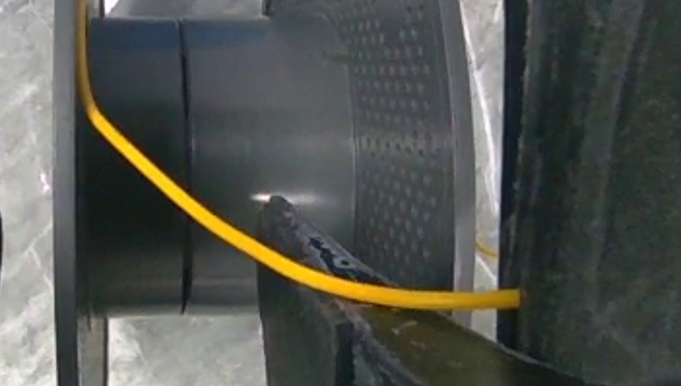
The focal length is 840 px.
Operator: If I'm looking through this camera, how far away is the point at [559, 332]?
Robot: Roughly 90 mm from the viewpoint.
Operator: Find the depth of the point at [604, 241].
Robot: Close to 86 mm.
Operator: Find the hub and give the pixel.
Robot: [253, 146]
